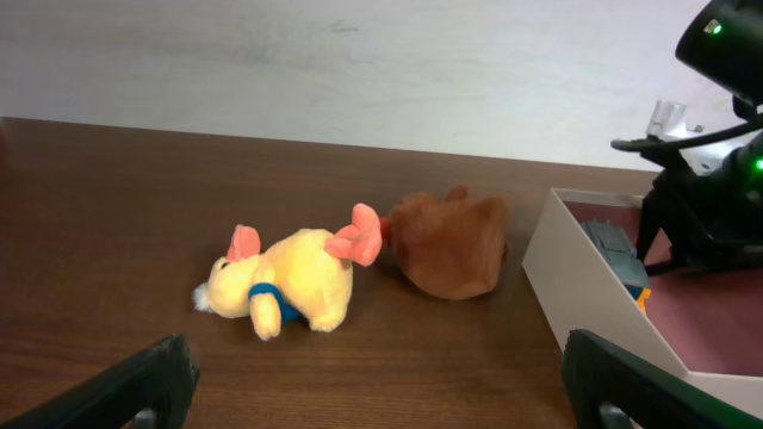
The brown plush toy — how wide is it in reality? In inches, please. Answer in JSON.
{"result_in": 4}

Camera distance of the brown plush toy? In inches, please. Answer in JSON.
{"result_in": 13}

